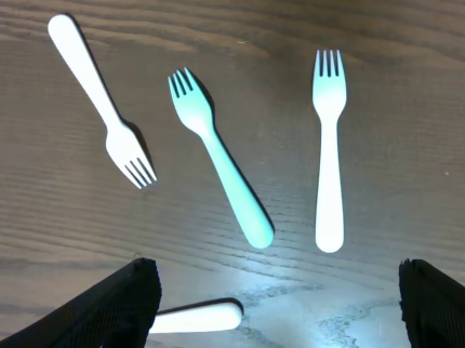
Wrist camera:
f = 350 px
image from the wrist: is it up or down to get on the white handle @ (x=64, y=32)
Up

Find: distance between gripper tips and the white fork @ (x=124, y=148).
0.229 m

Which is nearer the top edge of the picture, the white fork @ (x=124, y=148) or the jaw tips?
The white fork @ (x=124, y=148)

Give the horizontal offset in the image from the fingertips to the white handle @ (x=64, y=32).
Left by 0.176 m

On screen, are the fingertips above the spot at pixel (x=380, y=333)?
Yes

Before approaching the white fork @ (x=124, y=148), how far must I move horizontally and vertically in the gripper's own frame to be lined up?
Left by 0.123 m, down by 0.049 m

